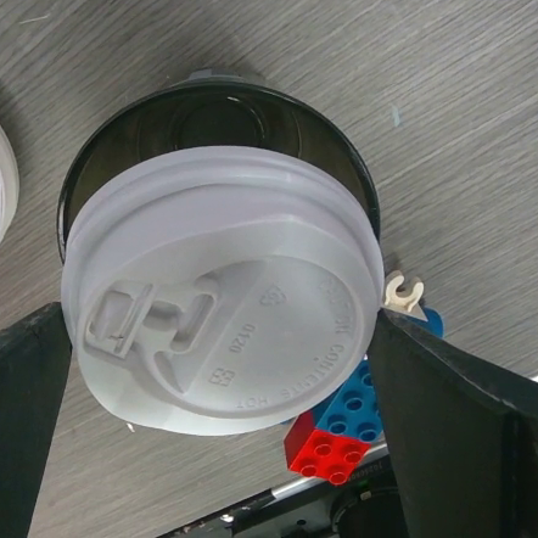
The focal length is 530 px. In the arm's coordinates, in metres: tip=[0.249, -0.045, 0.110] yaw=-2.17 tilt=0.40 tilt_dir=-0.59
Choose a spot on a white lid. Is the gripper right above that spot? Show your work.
White lid: pixel (222, 268)
Spot straight below the gripper: (217, 317)
Offset right in the picture ~ 0.001 m
Offset up in the picture ~ 0.024 m
Picture right, in the arm's axes = (cos(yaw), sin(yaw)) = (cos(-2.17), sin(-2.17)) = (-0.564, -0.826)
Picture up, in the arm's axes = (-sin(yaw), cos(yaw)) = (0.826, -0.564)
Move = offset right * picture right + offset up * picture up = 0.001 * (-0.564, -0.826) + 0.024 * (0.826, -0.564) = (0.019, -0.014) m
Goal = tip + move = (0.249, -0.045) + (0.019, -0.014) = (0.268, -0.059) m
Distance to move = sqrt(0.019**2 + (-0.014)**2) = 0.024 m
Lined up (within 0.02 m)? 0.024 >= 0.02, so no
